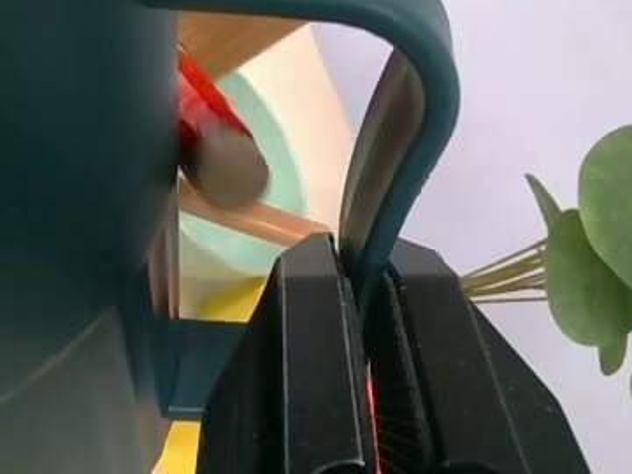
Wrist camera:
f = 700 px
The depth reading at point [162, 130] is 0.071 meters.
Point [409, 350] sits 0.070 meters from the camera.
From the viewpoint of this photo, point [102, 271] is 0.070 meters away.
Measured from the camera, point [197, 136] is 0.082 meters away.
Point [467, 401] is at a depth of 0.065 meters.
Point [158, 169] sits 0.073 meters from the camera.
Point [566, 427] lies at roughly 0.064 meters from the camera.
